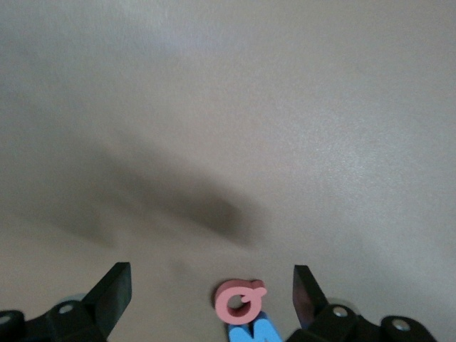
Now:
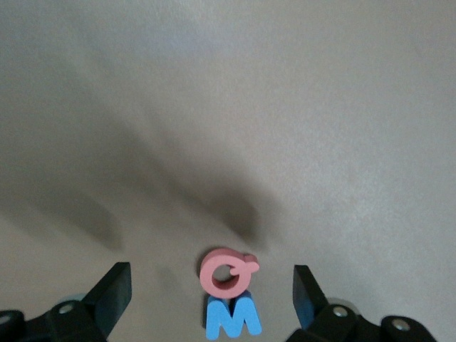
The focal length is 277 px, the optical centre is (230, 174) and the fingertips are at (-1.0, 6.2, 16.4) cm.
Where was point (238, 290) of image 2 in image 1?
[253, 314]
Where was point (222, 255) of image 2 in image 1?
[232, 287]
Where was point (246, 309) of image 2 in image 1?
[265, 329]
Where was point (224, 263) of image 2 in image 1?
[234, 294]
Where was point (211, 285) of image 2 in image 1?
[228, 315]
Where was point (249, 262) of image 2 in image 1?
[257, 287]
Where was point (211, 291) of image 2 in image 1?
[229, 319]
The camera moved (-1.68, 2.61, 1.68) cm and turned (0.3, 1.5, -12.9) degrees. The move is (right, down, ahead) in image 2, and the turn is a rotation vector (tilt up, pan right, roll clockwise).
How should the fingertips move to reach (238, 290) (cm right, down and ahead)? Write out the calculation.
Same point in image 1: (253, 314)
Lens distortion: small
With the camera's turn undone = (253, 314) rotated by (-0.3, -1.5, 12.9) degrees = (214, 317)
Disparity in y = 317 - 290 = 27 px
Pixels from centre = 317 - 174 = 143 px
Depth = (focal length × move down - pixels from centre × move ahead) / disparity = (277 × 2.61 - 143 × 1.68) / 27 = (722.97 - 240.24) / 27 = 482.73 / 27 = 17.9 cm
Right of the camera = (x - centre x) × depth / focal length = (238 - 230) × 17.9 / 277 = 0.5 cm
Down from the camera = (y - centre y) × depth / focal length = (290 - 174) × 17.9 / 277 = 7.5 cm
From the fingertips = (right, down, depth) - fingertips = (0.5, 7.5, 17.9) - (-1.0, 6.2, 16.4) = (1.5, 1.3, 1.5) cm
Between the fingers? maybe
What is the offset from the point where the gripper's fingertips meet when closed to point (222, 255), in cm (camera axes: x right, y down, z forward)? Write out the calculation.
Same point in image 1: (232, 287)
Lens distortion: small
With the camera's turn undone = (232, 287) rotated by (-0.3, -1.5, 12.9) degrees = (199, 286)
Disparity in y = 286 - 255 = 31 px
Pixels from centre = 286 - 174 = 112 px
Depth = (focal length × move down - pixels from centre × move ahead) / disparity = (277 × 2.61 - 112 × 1.68) / 31 = (722.97 - 188.16) / 31 = 534.81 / 31 = 17.3 cm
Right of the camera = (x - centre x) × depth / focal length = (222 - 230) × 17.3 / 277 = -0.5 cm
Down from the camera = (y - centre y) × depth / focal length = (255 - 174) × 17.3 / 277 = 5.1 cm
From the fingertips = (right, down, depth) - fingertips = (-0.5, 5.1, 17.3) - (-1.0, 6.2, 16.4) = (0.5, -1.1, 0.9) cm
Between the fingers? maybe
